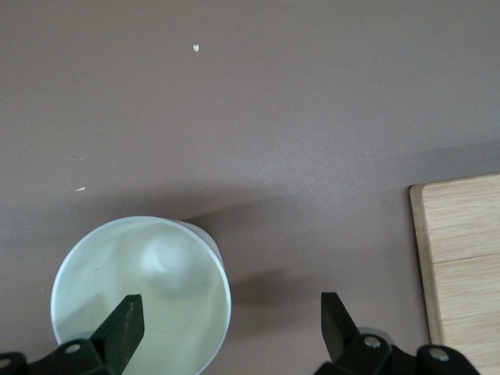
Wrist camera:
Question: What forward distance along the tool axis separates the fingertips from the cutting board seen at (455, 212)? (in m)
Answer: The cutting board seen at (455, 212) is 0.038 meters ahead.

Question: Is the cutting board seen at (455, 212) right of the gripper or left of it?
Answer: That's right.

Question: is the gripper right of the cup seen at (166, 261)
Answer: yes

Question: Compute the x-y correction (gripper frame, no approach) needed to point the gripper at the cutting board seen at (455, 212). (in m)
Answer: To center the cutting board seen at (455, 212) on the tool axis, the gripper moves 0.146 meters right and 0.040 meters up.

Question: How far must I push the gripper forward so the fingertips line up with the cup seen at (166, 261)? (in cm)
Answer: Around 4.3 centimeters forward.

